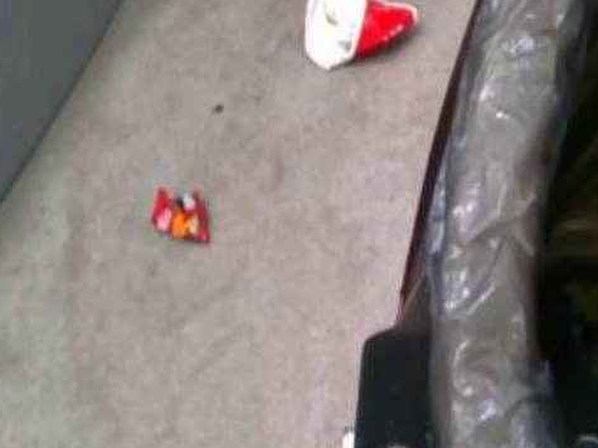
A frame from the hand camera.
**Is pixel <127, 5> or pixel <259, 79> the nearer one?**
Pixel <259, 79>.

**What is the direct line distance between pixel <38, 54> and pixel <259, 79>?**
About 27.5 centimeters.

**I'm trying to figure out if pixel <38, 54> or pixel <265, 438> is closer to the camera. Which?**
Pixel <265, 438>.

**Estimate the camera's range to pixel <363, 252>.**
About 68.6 centimeters.

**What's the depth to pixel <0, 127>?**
About 82.2 centimeters.

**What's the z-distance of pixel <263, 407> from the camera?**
About 61.9 centimeters.

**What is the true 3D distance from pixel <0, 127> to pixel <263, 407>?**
About 43.9 centimeters.

